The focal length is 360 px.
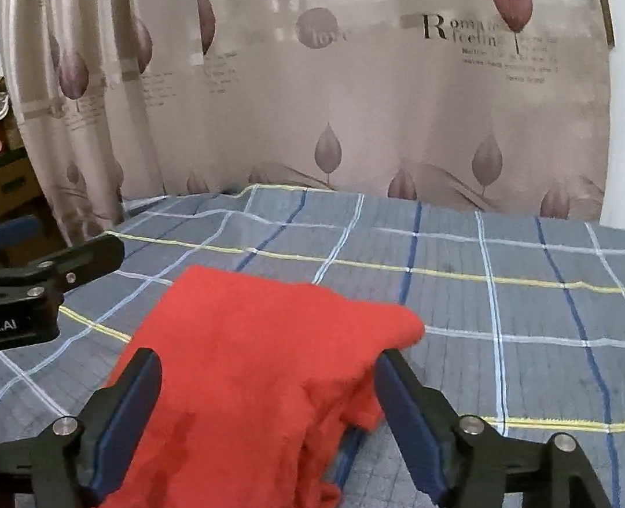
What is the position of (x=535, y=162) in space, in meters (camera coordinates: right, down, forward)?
(0.366, -0.147, 0.486)

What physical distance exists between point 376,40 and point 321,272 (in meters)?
0.382

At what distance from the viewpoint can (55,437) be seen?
0.057m

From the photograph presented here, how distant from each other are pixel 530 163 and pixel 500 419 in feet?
1.421

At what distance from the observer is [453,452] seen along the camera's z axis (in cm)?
6.7

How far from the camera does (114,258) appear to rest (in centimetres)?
16.2

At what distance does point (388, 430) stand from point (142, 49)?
31.04 inches

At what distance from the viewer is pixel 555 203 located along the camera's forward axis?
506 millimetres

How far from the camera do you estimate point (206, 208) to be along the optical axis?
0.669 meters

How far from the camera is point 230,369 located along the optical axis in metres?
0.210

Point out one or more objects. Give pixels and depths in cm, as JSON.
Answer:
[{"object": "plaid sheet", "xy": [559, 317], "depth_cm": 31.7}]

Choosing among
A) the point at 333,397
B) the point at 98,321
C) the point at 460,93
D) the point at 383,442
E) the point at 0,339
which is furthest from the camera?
the point at 460,93

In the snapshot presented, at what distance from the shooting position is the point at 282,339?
224 mm

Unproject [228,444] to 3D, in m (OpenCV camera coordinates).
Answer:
(-0.043, 0.103, 0.169)

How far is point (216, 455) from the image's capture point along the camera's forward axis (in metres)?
0.165

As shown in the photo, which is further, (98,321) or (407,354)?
(98,321)

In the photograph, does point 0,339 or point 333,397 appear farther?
point 333,397

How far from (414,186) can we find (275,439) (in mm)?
522
